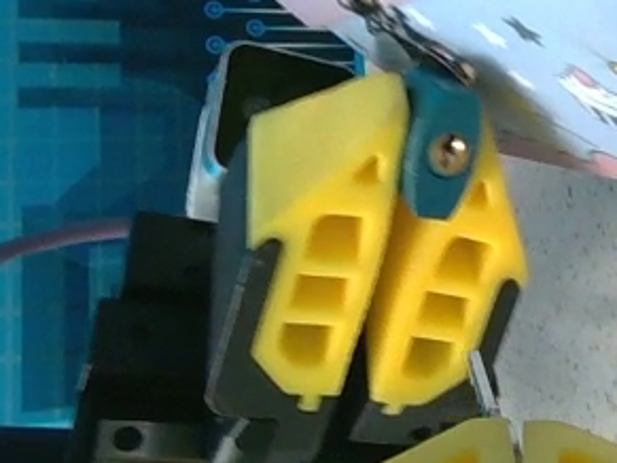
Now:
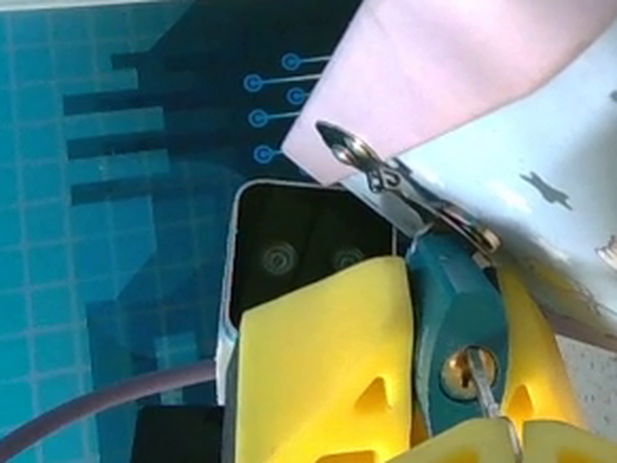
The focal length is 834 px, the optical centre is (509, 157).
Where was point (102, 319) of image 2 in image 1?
[38, 223]
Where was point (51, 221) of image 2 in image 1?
out of view
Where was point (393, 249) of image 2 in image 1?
hidden
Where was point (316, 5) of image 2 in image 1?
out of view
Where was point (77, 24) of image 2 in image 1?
out of view
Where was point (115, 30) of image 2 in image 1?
out of view
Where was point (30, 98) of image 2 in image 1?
out of view
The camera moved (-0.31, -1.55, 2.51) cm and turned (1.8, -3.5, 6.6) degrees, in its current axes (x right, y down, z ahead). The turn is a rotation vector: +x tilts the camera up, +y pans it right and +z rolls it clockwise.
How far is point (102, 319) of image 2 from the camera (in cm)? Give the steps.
In image 1: (38, 223)
Lens distortion: small
Corrected for the turn = (38, 223) rotated by (-1.8, 3.5, -6.6) degrees = (113, 296)
Shift in y = 296 - 319 = -23 px
Pixels from centre = 296 - 157 = 139 px
Depth = (focal length * move down - pixels from centre * move ahead) / shift = (834 * (-1.55) - 139 * 2.51) / (-23) = (-1292.7 - 348.89) / (-23) = -1641.59 / (-23) = 71.4 cm
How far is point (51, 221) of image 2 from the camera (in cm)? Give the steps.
In image 1: out of view, so can't triangulate
Estimated depth: about 72.7 cm
